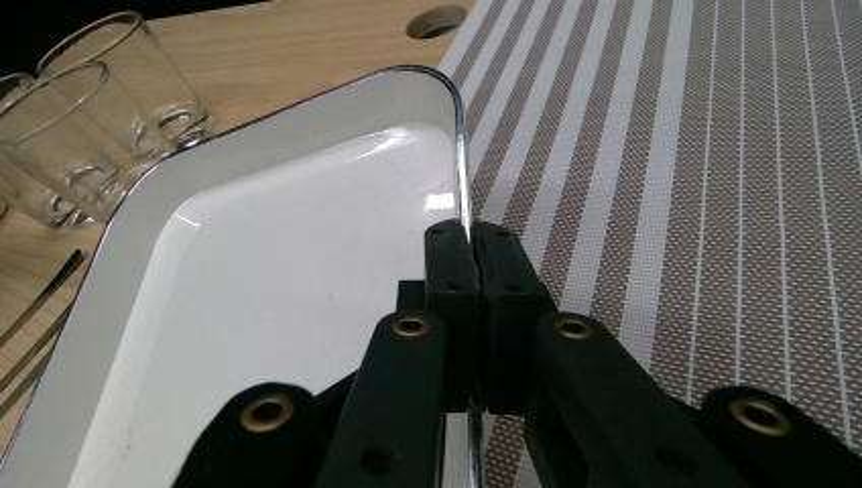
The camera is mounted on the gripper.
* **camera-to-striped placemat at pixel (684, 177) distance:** 19.2 cm.
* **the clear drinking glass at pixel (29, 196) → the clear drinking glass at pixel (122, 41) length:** 13.9 cm.
